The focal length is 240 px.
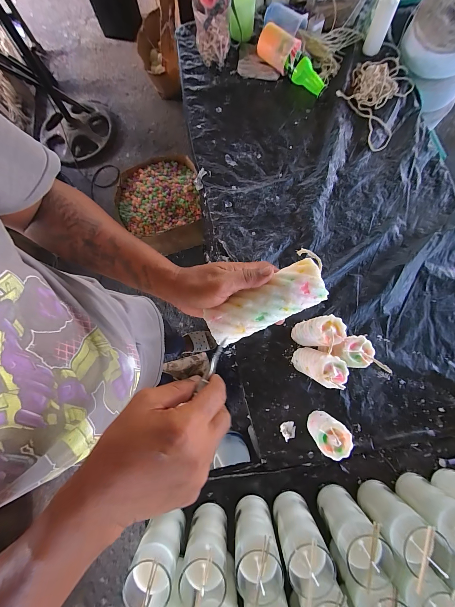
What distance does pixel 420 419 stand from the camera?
1.623ft

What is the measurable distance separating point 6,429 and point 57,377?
0.183 ft

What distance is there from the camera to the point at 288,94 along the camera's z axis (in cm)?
66.5

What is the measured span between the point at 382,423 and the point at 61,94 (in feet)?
6.685

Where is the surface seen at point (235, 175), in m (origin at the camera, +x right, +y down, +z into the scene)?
(0.022, -0.328, 0.624)

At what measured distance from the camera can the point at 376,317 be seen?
0.543 metres

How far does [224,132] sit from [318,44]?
0.365 m

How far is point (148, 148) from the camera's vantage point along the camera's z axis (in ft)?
4.822

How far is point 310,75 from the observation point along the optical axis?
0.653 m

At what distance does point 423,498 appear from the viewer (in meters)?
0.417

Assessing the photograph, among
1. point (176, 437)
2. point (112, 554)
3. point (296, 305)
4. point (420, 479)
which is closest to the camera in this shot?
point (176, 437)

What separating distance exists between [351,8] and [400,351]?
91.3cm

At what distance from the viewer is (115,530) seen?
17.5 cm

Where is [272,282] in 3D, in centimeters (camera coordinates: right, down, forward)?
(5.0, -2.4, 27.1)

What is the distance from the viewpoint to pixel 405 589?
33.8 centimetres

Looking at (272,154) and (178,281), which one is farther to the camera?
(272,154)

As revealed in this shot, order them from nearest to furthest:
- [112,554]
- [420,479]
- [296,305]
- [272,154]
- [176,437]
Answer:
[176,437] → [296,305] → [420,479] → [272,154] → [112,554]

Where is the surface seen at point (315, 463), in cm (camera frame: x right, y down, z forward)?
(17.2, 31.4, 47.8)

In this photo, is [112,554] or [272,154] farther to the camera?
[112,554]

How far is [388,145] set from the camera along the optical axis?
631 mm

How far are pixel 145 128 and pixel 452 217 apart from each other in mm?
1647

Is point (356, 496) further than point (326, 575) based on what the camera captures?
Yes

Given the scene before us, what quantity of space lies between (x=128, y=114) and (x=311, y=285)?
1.839 metres
